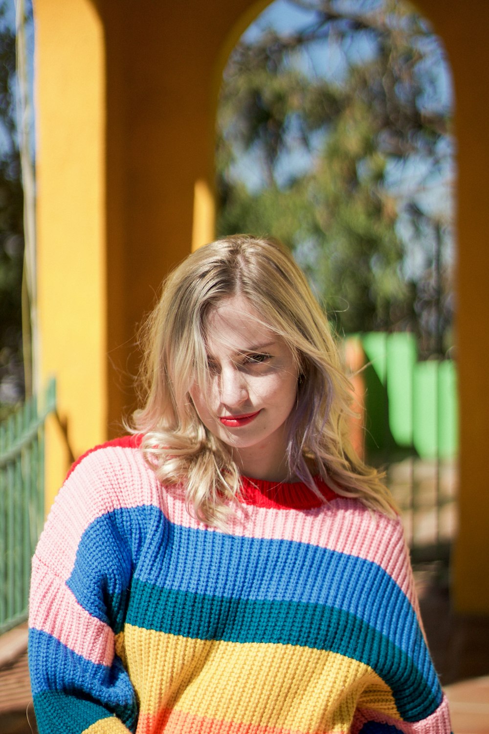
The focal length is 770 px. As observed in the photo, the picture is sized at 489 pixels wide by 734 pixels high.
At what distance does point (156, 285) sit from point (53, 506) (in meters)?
2.40

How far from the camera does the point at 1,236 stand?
754 cm

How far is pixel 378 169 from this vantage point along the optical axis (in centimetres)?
1142

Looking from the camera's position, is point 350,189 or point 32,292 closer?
point 32,292

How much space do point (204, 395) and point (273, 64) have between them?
11.6m

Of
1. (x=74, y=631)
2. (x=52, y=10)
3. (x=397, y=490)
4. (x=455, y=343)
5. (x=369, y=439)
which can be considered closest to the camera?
(x=74, y=631)

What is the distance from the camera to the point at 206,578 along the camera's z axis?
52.4 inches

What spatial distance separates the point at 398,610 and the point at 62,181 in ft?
8.69

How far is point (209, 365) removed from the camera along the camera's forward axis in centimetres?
136

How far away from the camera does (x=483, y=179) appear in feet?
13.7

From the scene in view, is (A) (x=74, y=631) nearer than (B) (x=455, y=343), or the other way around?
(A) (x=74, y=631)

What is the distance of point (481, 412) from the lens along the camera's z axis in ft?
13.9

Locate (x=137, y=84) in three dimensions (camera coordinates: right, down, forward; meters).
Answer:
(-0.52, -1.38, 3.75)

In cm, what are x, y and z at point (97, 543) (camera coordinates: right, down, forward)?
(-24, 29, 127)

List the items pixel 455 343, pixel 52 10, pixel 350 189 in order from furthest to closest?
pixel 350 189
pixel 455 343
pixel 52 10

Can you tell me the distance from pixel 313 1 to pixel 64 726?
10.4 m

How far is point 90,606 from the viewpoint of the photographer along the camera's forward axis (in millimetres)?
1243

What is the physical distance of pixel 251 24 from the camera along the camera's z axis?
13.0 ft

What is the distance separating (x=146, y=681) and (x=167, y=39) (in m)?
3.25

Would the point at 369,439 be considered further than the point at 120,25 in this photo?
Yes

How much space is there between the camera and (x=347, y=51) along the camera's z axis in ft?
36.9

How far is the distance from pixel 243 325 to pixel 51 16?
2715 millimetres

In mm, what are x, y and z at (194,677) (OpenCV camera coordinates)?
(-86, 534, 1319)
